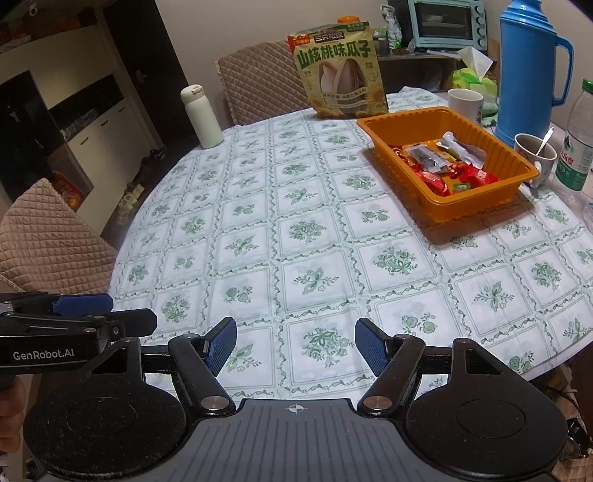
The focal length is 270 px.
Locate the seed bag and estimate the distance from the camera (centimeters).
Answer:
(339, 71), 51.9 centimeters

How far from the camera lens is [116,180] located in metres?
2.16

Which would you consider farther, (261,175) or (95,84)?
(95,84)

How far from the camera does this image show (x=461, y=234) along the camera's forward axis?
323mm

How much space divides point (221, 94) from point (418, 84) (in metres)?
1.12

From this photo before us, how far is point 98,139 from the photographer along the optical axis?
1907mm

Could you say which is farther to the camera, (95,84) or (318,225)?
(95,84)

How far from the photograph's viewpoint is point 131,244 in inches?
19.72

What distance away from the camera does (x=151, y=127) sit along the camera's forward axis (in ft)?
8.98

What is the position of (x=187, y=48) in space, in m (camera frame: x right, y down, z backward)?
(-0.575, -1.108, -1.088)

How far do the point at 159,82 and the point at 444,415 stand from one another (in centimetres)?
341.5

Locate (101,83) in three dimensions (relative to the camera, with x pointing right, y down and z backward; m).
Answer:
(-1.985, -1.776, -1.896)

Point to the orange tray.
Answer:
[478, 202]

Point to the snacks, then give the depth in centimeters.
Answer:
(442, 166), 39.2 centimeters

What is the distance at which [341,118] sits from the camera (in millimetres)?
628

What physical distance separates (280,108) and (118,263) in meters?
1.09

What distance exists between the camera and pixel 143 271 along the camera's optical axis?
43.4 cm

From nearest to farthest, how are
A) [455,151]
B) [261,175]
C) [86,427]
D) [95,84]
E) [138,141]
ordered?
[86,427] < [455,151] < [261,175] < [95,84] < [138,141]

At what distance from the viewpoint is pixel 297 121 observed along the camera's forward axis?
676mm

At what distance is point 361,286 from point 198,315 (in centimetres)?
20.9
